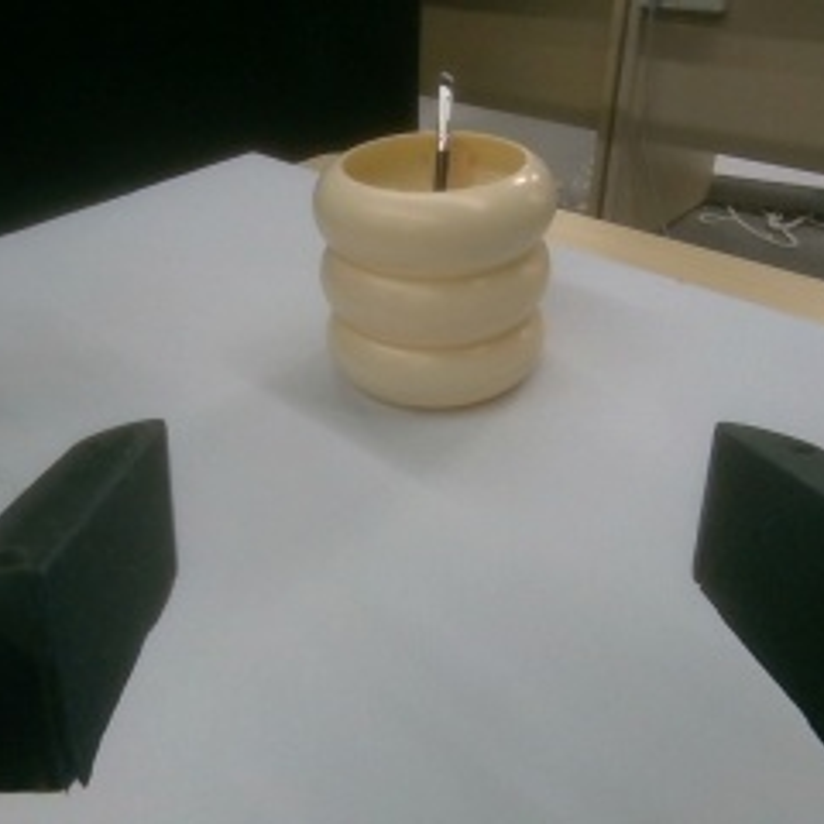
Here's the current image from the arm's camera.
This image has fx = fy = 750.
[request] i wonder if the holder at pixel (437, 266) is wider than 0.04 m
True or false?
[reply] True
